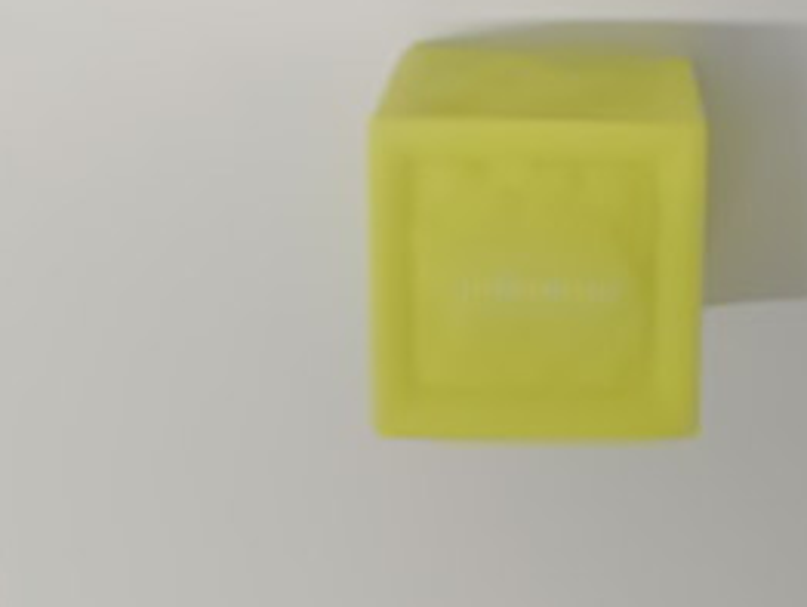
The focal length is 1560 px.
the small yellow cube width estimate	53mm
